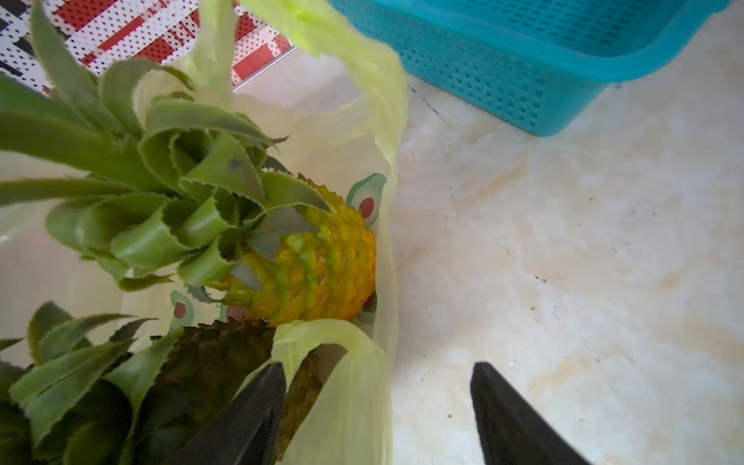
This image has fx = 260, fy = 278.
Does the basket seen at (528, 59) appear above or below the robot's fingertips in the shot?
above
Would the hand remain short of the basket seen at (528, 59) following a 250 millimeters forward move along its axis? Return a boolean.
false
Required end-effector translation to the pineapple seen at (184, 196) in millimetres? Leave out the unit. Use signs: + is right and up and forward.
[-67, +57, +24]
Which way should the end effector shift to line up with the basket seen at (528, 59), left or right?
right
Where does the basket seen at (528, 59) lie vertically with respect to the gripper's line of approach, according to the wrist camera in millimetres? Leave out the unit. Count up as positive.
+103
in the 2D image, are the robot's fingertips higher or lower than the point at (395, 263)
lower
